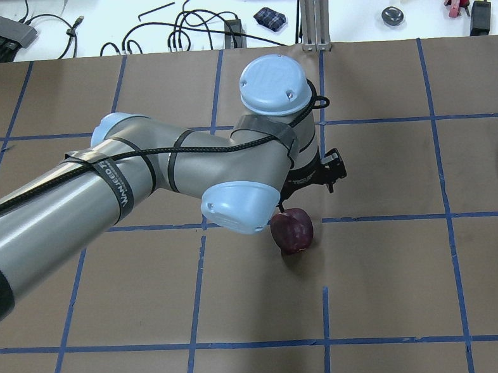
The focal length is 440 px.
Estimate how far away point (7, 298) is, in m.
0.334
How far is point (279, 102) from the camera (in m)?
0.468
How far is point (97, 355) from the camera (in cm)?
79.8
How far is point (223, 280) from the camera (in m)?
0.842
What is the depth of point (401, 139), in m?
0.950
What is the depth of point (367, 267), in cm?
83.8
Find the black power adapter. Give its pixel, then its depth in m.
(479, 22), 1.152 m
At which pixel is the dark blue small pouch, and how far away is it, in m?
(270, 19), 1.208 m
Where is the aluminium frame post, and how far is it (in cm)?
(313, 14), 97.2 cm
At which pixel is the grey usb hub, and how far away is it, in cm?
(21, 35), 122.9 cm
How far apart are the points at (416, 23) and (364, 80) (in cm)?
31.5
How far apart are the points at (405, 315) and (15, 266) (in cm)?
62.0
